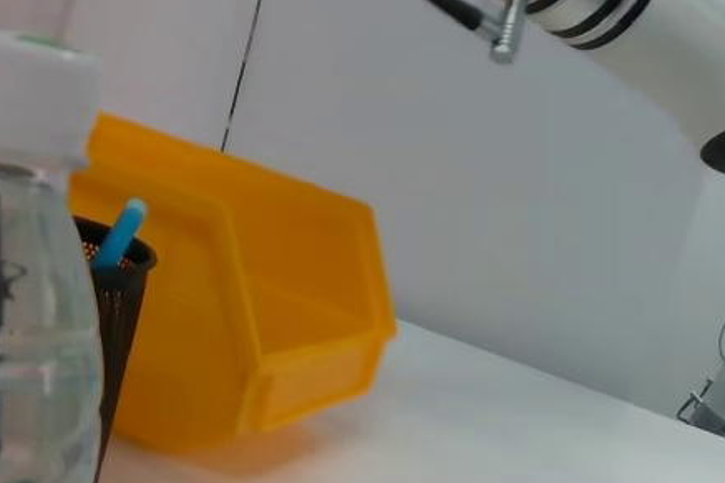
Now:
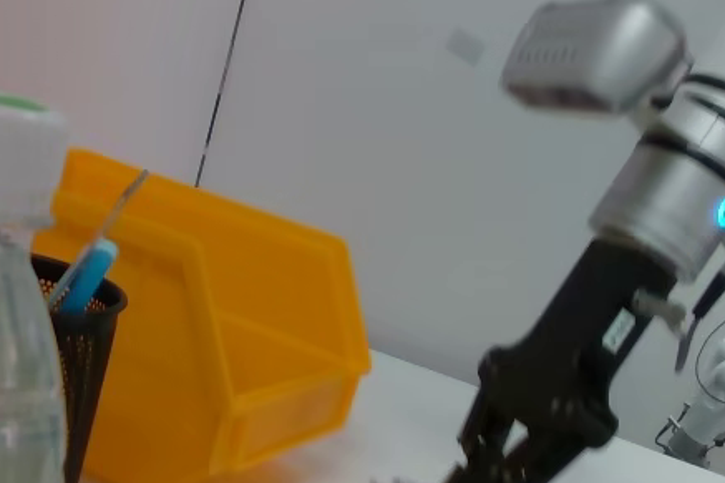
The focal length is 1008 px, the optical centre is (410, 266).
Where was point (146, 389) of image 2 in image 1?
[174, 349]
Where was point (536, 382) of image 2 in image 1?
moved
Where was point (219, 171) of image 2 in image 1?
[244, 139]
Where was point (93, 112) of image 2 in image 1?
[120, 76]
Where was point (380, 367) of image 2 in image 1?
[407, 334]
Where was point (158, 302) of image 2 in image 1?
[186, 263]
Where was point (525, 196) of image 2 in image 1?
[551, 165]
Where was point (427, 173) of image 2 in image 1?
[452, 141]
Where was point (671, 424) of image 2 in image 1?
[693, 399]
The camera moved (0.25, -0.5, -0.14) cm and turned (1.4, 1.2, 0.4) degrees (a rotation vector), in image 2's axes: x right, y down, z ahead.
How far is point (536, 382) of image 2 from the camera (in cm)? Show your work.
In image 1: it moved, so can't triangulate
Depth ≈ 45.9 cm
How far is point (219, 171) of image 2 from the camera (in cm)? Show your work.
In image 1: (244, 139)
Lens distortion: small
With the camera's turn undone = (244, 139) rotated by (-1.4, -1.2, -0.4) degrees = (222, 165)
Disparity in y = 165 − 171 = -6 px, too small to triangulate
Depth ≈ 87.0 cm
